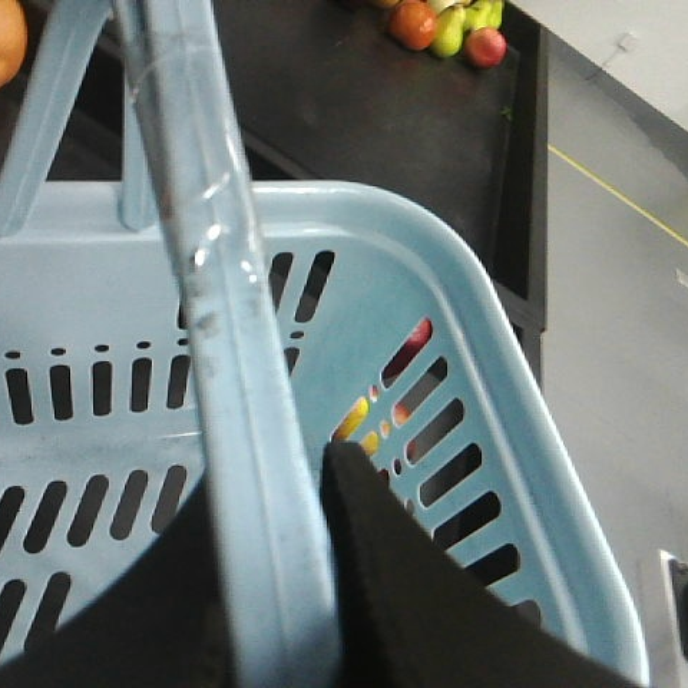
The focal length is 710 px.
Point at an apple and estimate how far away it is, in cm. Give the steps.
Pixel: (483, 46)
Opposite edges: (463, 48), (506, 48)
Apparent size = 506 - 463 = 43 px
Physical size ≈ 8.1 cm
Depth = focal length × physical size / apparent size = 710 × 8.1 / 43 = 133.7 cm
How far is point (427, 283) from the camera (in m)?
0.258
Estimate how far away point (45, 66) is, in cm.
18.5
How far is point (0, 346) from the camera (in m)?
0.278
